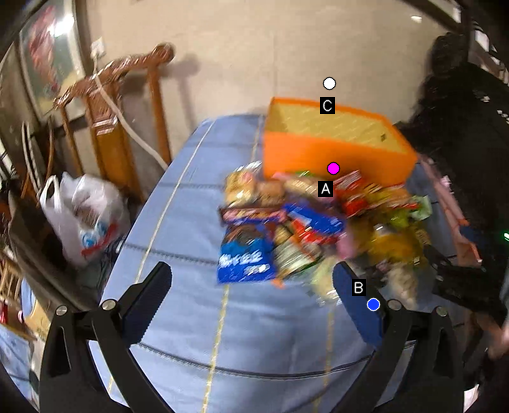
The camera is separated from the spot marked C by 439 millimetres.
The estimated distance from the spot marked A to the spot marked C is 304 millimetres.
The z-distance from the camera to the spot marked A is 342 millimetres.
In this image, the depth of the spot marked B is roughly 62 millimetres.
